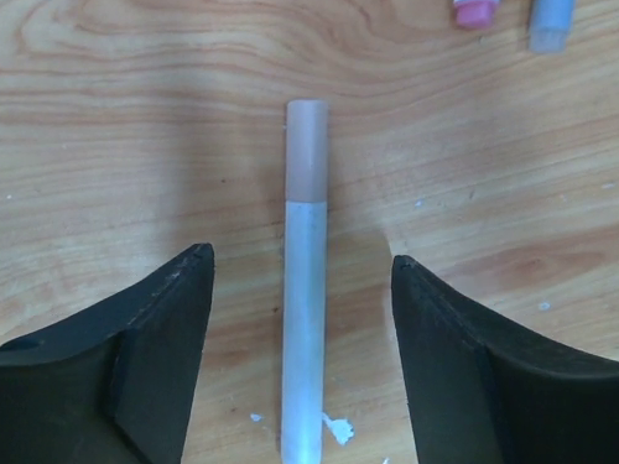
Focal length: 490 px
Q1. Depth reading at the pale pink cap at (307, 152) in centimeters? A rough figure will do. Leave out the unit.
A1. 14

Q2. The pale pink cap at (307, 152), length end to end in centimeters? A rough figure will do. Leave out the unit.
A2. 3

Q3. If I drew a straight line from the pale pink cap at (307, 152) to the pale marker barrel at (302, 358), how long would it be in centimeters? A rough figure will do. Leave out the unit.
A3. 6

